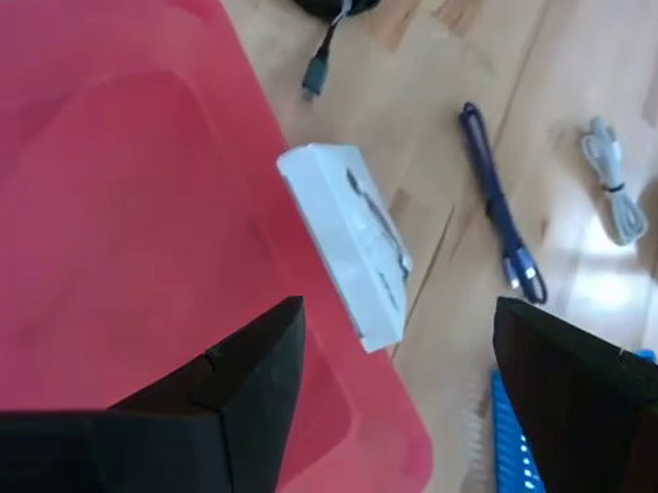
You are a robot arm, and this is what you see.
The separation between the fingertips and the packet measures 2.6 inches.
